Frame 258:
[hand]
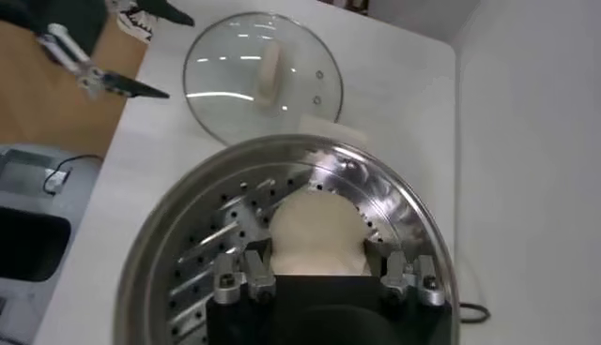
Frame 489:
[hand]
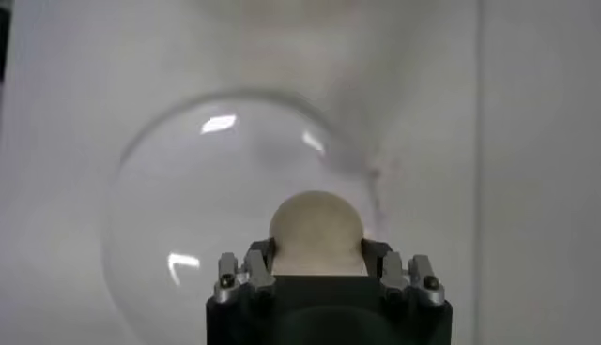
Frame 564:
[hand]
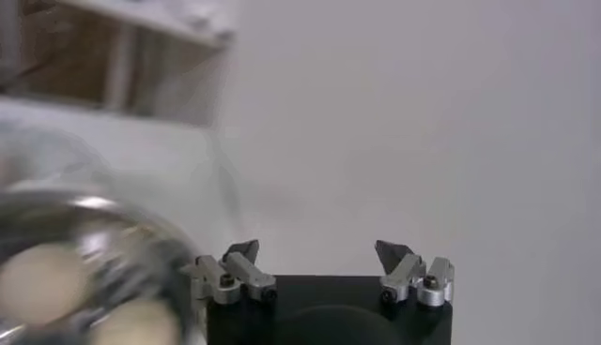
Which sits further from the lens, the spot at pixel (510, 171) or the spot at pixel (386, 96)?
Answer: the spot at pixel (386, 96)
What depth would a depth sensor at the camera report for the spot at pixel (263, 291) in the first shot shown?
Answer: 5.5 in
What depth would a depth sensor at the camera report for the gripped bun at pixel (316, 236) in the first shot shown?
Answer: 9.0 in
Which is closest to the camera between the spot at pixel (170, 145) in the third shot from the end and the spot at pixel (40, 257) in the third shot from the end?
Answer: the spot at pixel (170, 145) in the third shot from the end
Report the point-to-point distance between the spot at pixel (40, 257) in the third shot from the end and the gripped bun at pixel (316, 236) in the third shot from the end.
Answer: 35.6 in
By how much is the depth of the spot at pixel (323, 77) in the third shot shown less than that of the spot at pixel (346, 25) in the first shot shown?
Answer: 6.2 in
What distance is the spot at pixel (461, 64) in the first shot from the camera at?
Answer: 25.8 in
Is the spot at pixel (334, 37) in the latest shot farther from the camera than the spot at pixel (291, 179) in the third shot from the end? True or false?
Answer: true
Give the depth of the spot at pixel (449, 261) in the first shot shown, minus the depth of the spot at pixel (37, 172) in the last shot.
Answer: -9.7 in
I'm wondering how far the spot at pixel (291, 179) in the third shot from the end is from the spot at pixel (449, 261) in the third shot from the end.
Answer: 7.0 in
